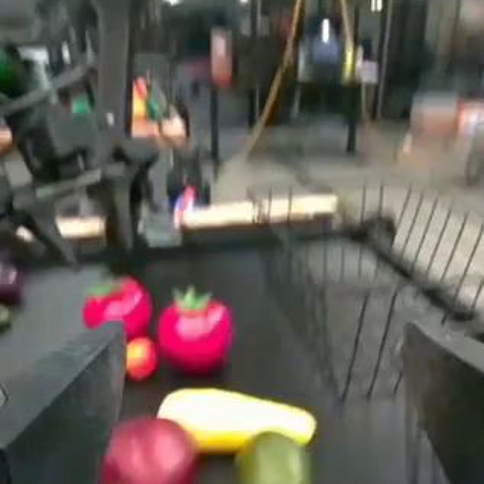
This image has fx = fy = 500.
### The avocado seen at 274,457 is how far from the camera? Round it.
0.30 meters.

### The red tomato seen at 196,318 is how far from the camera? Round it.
0.44 meters.

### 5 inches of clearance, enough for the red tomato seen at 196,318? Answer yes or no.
Yes.

